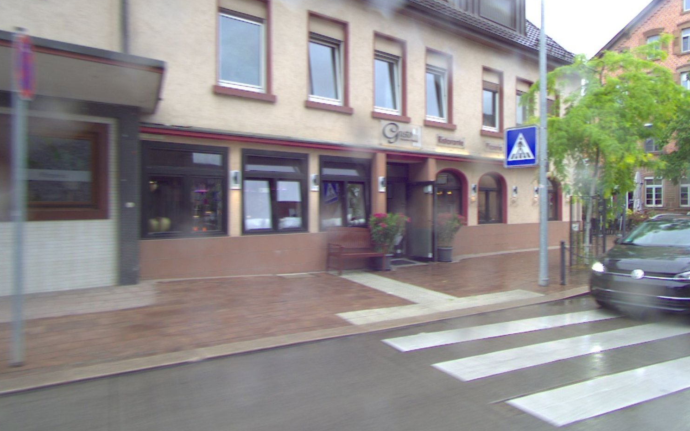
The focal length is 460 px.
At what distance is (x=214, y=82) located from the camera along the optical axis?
28.7 ft

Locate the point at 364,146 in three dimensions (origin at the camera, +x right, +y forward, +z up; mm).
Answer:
(479, 10738, 1575)

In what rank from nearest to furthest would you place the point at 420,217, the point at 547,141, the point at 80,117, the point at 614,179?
1. the point at 80,117
2. the point at 614,179
3. the point at 547,141
4. the point at 420,217

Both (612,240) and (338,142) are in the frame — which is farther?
(338,142)

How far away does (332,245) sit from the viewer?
405 inches

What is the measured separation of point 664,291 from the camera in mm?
5894

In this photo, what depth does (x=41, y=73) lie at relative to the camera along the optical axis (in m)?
6.34

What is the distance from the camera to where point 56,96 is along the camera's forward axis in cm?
693

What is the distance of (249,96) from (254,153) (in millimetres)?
1102

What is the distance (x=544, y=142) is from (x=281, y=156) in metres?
6.33

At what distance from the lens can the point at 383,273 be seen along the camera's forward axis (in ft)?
31.1

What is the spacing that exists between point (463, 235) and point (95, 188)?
377 inches

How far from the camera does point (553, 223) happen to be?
54.1ft

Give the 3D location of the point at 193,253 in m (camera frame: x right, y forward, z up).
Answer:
(-2.74, 8.49, -0.66)

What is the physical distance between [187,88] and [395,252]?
6863 millimetres

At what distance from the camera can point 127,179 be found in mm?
7564

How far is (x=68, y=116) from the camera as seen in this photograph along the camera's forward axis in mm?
7157

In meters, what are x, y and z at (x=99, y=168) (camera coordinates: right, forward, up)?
(-3.83, 7.41, 0.72)

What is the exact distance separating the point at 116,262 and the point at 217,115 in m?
3.13

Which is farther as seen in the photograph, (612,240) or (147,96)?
(147,96)

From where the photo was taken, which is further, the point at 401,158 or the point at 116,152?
the point at 401,158

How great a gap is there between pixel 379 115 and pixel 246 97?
11.6ft

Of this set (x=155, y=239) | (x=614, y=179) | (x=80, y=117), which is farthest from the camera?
(x=614, y=179)
